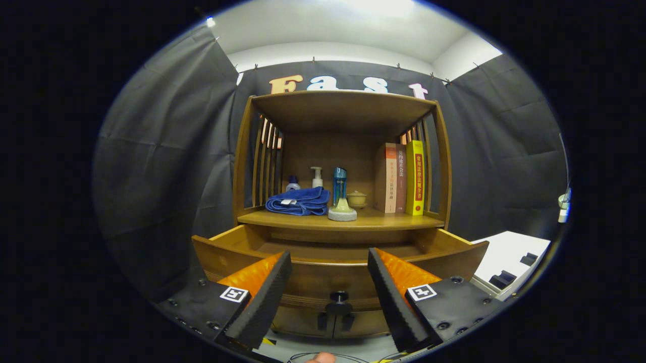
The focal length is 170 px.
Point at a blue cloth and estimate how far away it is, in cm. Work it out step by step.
Pixel: (313, 197)
Edge pixels: (266, 202), (328, 200)
Size in the image = √((328 − 266)² + (202 − 200)²) = 62 px
Physical size ≈ 20.1 cm
Depth = focal length × physical size / size in the image = 170 × 20.1 / 62 = 55.1 cm
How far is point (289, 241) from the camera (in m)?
0.550
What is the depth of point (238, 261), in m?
0.220
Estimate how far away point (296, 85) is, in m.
1.125
